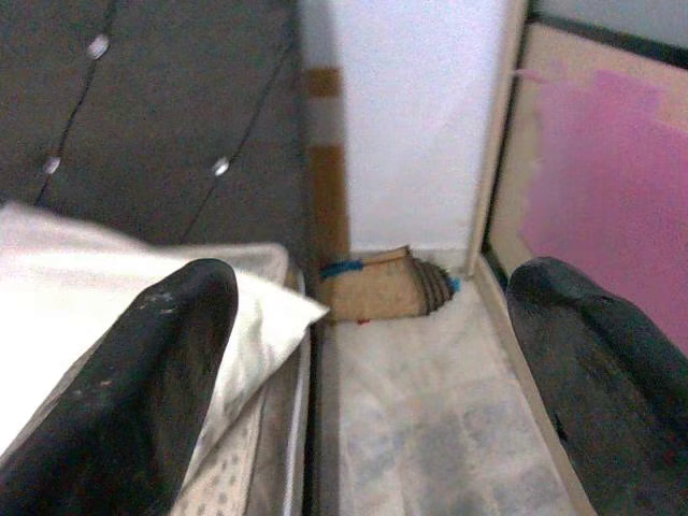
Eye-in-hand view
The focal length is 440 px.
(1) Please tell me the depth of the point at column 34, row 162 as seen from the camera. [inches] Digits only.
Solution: 27.8
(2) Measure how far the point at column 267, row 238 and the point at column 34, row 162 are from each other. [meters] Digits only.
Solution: 0.387
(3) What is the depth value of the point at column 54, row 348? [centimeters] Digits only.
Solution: 41.8
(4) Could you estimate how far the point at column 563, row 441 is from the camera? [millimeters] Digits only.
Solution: 81
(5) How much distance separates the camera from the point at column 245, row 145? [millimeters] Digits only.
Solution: 690
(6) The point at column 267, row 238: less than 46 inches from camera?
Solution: yes
